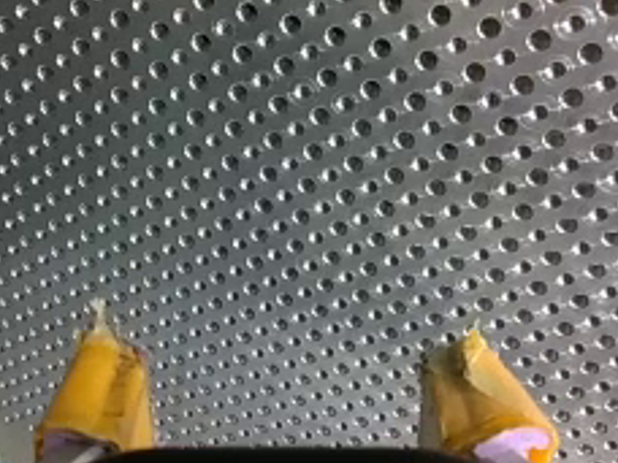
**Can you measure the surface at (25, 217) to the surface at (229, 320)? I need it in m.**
0.133 m

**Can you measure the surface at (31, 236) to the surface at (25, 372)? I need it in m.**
0.131 m

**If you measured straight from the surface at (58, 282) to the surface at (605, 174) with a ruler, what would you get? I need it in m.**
0.319 m

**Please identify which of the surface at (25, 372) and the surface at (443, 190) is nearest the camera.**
the surface at (443, 190)

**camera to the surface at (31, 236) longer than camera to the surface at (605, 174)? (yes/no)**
yes

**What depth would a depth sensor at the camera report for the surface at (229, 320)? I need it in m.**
0.477 m

